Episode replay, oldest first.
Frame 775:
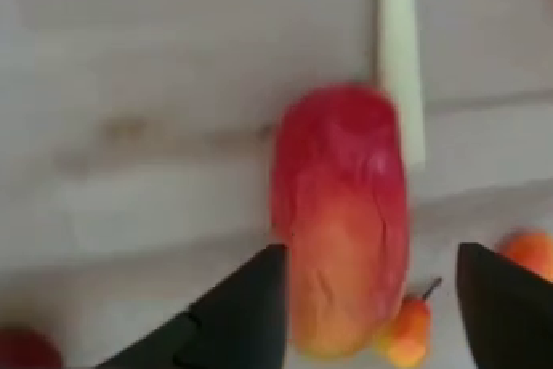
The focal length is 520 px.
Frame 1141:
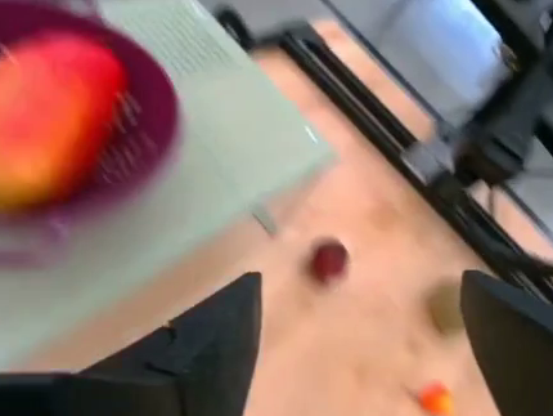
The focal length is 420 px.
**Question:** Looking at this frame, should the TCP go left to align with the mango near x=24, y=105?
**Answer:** Yes

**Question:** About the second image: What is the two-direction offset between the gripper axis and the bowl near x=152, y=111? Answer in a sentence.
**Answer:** Correction is 0.112 metres to the left and 0.028 metres up.

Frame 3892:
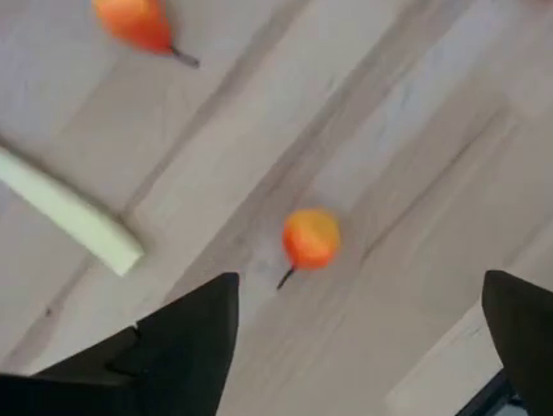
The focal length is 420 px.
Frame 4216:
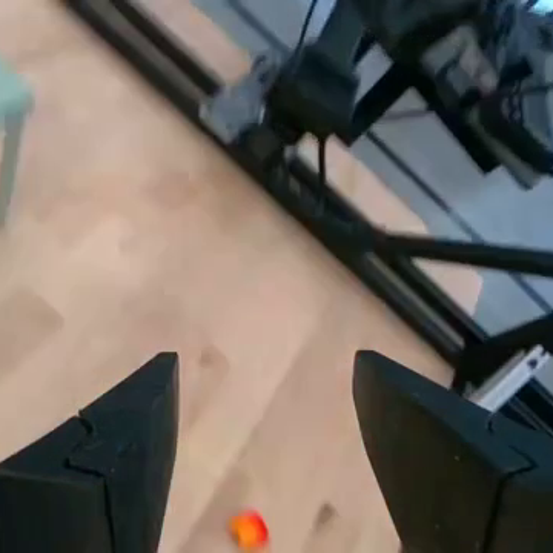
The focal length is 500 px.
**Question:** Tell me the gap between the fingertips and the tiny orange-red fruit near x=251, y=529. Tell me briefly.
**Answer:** 0.329 metres, roughly.

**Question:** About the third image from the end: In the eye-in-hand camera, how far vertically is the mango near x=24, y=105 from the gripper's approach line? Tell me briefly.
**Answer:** A correction of 0.036 metres up.

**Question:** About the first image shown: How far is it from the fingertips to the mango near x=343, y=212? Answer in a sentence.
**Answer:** That's about 0.077 metres.

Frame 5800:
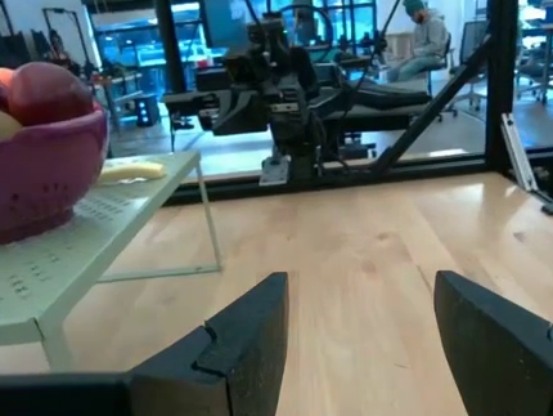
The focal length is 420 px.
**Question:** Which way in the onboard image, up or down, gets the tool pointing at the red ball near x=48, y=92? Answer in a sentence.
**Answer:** I'd say up.

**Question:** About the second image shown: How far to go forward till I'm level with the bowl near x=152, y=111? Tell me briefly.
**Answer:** Looks like 0.158 metres.

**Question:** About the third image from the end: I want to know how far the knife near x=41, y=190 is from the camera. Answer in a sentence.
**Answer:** The knife near x=41, y=190 sits about 0.211 metres away.

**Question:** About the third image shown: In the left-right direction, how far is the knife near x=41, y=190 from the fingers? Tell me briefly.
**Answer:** 0.153 metres to the left, roughly.

